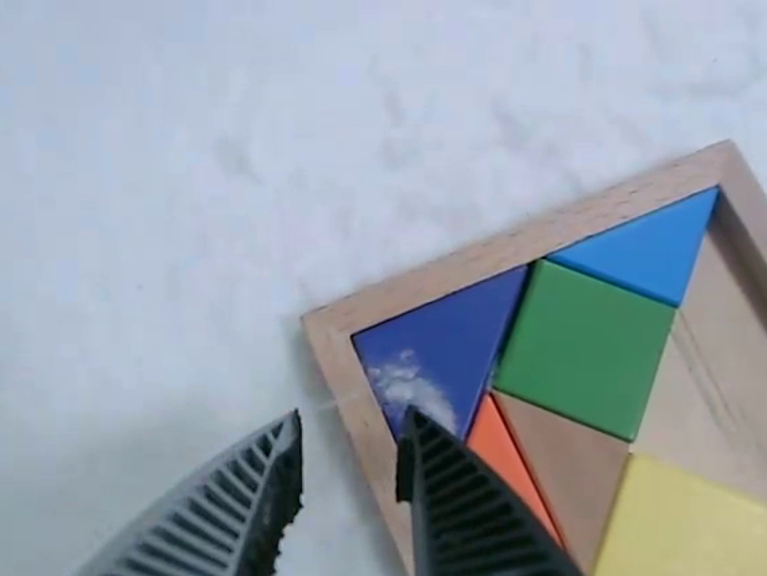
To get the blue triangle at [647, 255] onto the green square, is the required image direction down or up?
down
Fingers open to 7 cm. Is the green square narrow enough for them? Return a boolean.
true
